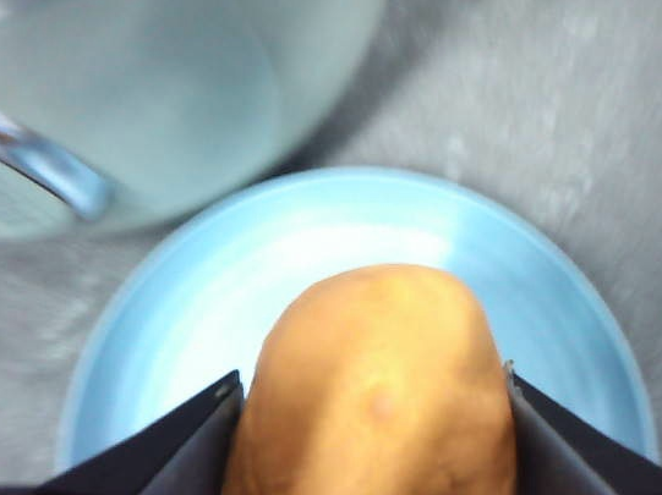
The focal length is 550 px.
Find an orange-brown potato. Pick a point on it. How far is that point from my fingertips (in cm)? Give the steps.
Where the fingertips would meet: at (369, 385), depth ≈ 13.4 cm
Orange-brown potato: at (377, 418), depth ≈ 8.7 cm
Ahead = object depth - fingertip depth = 8.7 - 13.4 = -4.7 cm
Right of the fingertips ≈ 0.1 cm
Down from the fingertips ≈ -0.4 cm
Total distance = sqrt(ahead^2 + right^2 + down^2) = sqrt((-4.7)^2 + 0.1^2 + (-0.4)^2) = 4.7 cm
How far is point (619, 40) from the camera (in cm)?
24.1
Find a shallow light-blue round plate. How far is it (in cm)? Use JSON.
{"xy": [190, 320], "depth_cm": 22.5}
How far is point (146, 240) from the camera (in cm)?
24.5
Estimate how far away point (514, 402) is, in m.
0.116
